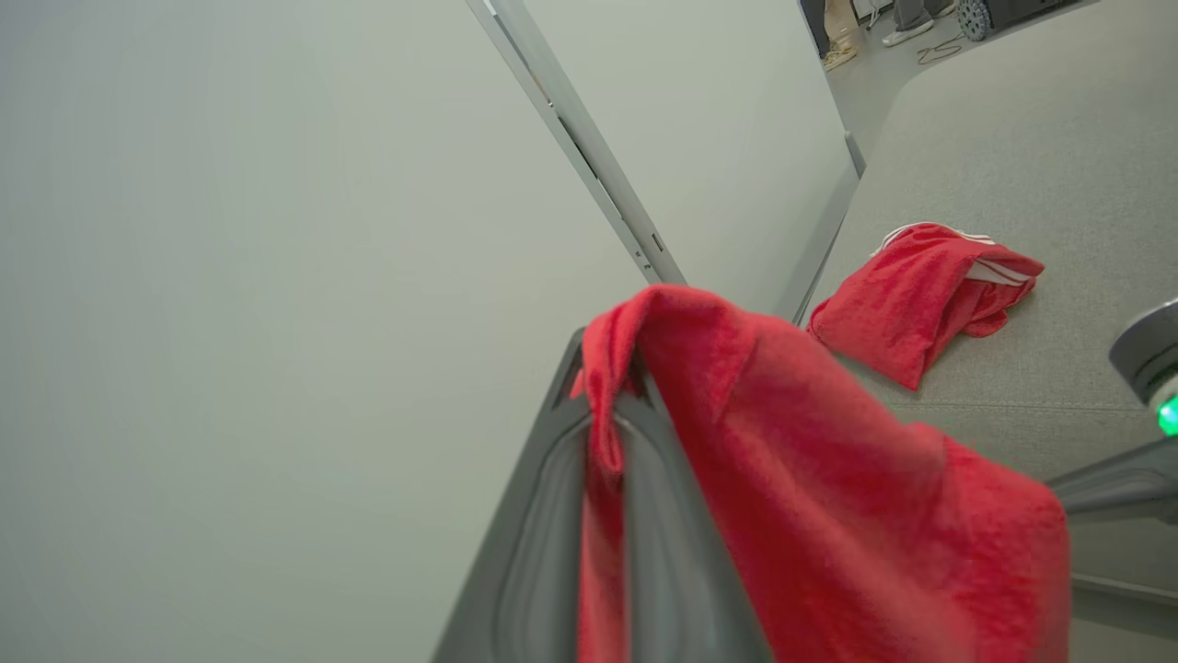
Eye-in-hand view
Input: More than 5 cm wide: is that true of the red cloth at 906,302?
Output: yes
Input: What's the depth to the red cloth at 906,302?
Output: about 43.3 cm
